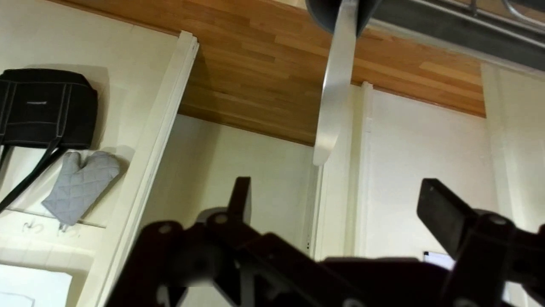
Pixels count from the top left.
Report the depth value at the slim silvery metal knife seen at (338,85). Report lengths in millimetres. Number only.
249
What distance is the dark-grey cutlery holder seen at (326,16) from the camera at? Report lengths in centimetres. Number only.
23.7
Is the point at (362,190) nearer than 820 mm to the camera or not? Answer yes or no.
no
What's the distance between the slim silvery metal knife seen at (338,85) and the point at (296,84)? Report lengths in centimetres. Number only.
187.0
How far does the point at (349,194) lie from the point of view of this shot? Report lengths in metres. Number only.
1.630
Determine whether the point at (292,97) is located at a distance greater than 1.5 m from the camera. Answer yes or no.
yes
